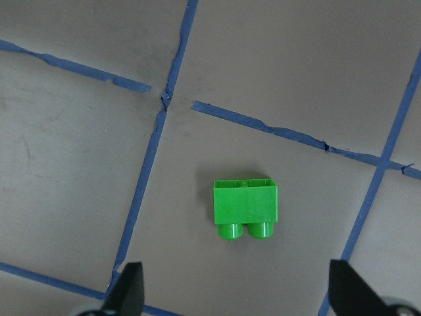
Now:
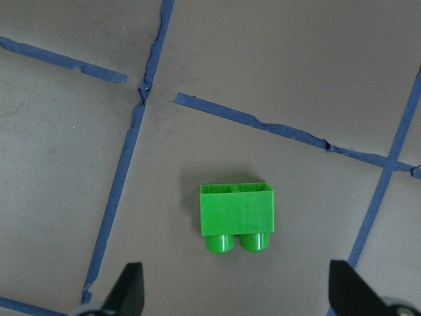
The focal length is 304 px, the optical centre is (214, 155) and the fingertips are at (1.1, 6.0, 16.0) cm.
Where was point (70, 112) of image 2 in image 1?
[103, 117]
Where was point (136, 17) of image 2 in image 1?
[159, 36]
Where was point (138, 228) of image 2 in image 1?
[160, 217]
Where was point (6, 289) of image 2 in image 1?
[48, 269]
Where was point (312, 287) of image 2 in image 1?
[312, 271]
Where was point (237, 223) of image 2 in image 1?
[246, 214]
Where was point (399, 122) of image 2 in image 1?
[391, 126]
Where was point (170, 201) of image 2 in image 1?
[187, 193]
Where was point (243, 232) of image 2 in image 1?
[250, 222]
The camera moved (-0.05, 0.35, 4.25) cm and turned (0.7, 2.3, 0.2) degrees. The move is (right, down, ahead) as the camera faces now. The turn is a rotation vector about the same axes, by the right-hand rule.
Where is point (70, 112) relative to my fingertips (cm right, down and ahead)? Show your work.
Match in image 1: (103, 117)
Lens distortion: small
Without the rotation = (103, 117) rotated by (-0.7, -2.3, -0.2) degrees = (89, 121)
Shift in x = 89 − 70 = 19 px
Pixels from centre = 89 − 214 = -125 px
Depth = (focal length × move right − pixels from centre × move ahead) / shift = (304 × (-0.05) − (-125) × 4.25) / 19 = (-15.2 − (-531.25)) / 19 = 516.05 / 19 = 27.2 cm
Right of the camera = (x − centre x) × depth / focal length = (70 − 214) × 27.2 / 304 = -12.9 cm
Down from the camera = (y − centre y) × depth / focal length = (112 − 155) × 27.2 / 304 = -3.8 cm
From the fingertips = (right, down, depth) − fingertips = (-12.9, -3.8, 27.2) − (1.1, 6.0, 16.0) = (-14.0, -9.8, 11.2) cm
Between the fingers? no
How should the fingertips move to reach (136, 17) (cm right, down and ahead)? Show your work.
Match in image 1: (159, 36)
Lens distortion: small
Without the rotation = (159, 36) rotated by (-0.7, -2.3, -0.2) degrees = (146, 40)
Shift in y = 40 − 17 = 23 px
Pixels from centre = 40 − 155 = -115 px
Depth = (focal length × move down − pixels from centre × move ahead) / shift = (304 × 0.35 − (-115) × 4.25) / 23 = (106.4 − (-488.75)) / 23 = 595.15 / 23 = 25.9 cm
Right of the camera = (x − centre x) × depth / focal length = (136 − 214) × 25.9 / 304 = -6.6 cm
Down from the camera = (y − centre y) × depth / focal length = (17 − 155) × 25.9 / 304 = -11.8 cm
From the fingertips = (right, down, depth) − fingertips = (-6.6, -11.8, 25.9) − (1.1, 6.0, 16.0) = (-7.7, -17.8, 9.9) cm
Between the fingers? no
